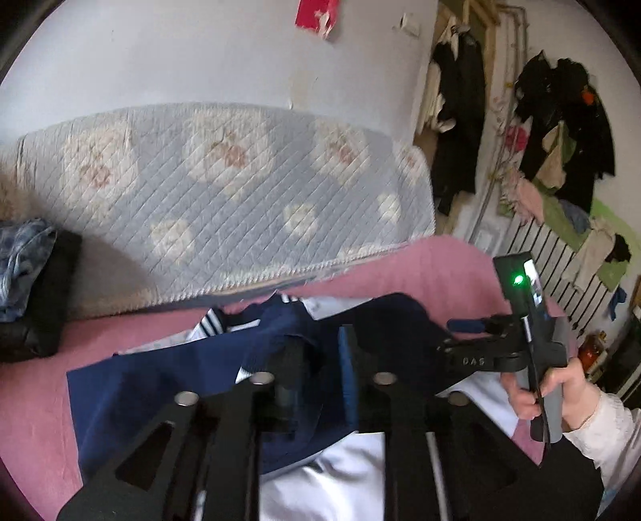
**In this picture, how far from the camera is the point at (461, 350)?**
Approximately 18.5 cm.

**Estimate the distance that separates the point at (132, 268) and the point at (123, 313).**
Approximately 8.7 cm.

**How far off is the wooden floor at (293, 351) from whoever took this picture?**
Not found.

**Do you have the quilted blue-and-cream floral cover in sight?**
Yes.

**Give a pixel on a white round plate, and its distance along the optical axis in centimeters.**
Not in view.

